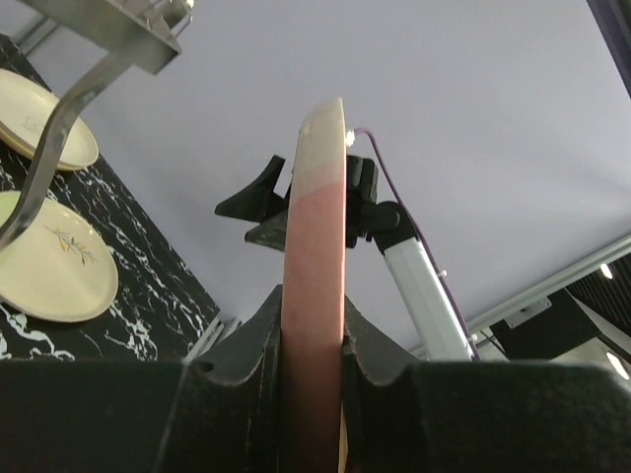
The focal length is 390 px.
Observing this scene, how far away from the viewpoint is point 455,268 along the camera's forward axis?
85.3 centimetres

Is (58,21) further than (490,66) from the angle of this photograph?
No

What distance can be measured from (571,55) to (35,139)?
0.989 meters

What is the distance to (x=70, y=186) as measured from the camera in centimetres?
67.1

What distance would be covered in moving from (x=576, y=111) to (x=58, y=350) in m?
0.977

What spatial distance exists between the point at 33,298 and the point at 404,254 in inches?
19.20

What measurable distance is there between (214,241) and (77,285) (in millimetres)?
342

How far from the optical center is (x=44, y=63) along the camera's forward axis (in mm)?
794

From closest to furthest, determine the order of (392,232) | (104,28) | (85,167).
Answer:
(104,28)
(392,232)
(85,167)

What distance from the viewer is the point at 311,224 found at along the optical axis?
103mm

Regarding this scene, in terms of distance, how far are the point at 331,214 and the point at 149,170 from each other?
836 mm

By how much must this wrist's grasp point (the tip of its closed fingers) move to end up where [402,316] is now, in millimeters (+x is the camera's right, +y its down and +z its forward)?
(196, 155, 722)

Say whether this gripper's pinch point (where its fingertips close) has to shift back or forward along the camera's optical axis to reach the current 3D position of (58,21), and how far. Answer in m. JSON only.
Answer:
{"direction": "forward", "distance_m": 0.083}

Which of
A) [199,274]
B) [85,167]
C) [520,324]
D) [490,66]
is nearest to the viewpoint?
[85,167]

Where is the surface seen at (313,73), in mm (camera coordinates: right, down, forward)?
(-8, -336, 772)

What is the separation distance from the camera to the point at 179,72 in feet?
2.575

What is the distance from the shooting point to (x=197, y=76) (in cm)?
78.5

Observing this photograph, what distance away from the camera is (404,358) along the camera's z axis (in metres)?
0.075

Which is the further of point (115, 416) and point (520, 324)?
point (520, 324)

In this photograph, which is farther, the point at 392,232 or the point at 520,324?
the point at 520,324

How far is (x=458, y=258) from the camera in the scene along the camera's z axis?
848 mm

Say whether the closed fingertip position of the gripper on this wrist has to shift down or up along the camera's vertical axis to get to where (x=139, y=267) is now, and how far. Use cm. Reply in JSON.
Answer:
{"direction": "down", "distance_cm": 3.2}

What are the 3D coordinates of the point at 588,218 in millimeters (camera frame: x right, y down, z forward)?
(579, -47, 812)

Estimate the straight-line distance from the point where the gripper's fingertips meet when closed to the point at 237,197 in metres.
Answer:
0.400

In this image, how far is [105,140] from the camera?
2.707ft

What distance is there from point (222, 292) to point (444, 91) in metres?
0.651

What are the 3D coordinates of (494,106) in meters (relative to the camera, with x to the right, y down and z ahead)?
(0.357, -0.268, 0.767)
